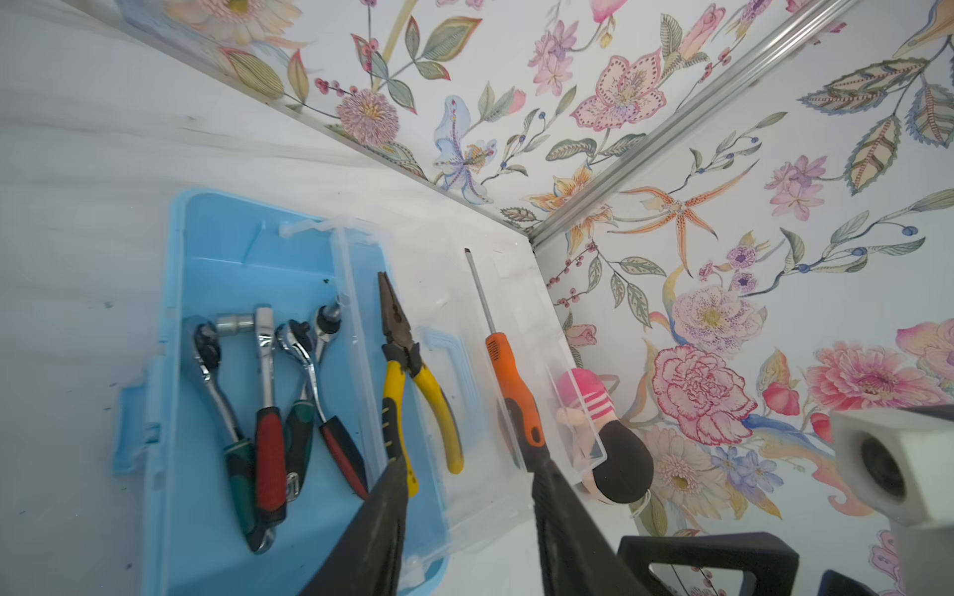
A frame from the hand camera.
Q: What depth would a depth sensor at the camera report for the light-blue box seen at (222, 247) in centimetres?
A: ~27.2 centimetres
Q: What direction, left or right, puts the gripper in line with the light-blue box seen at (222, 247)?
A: left
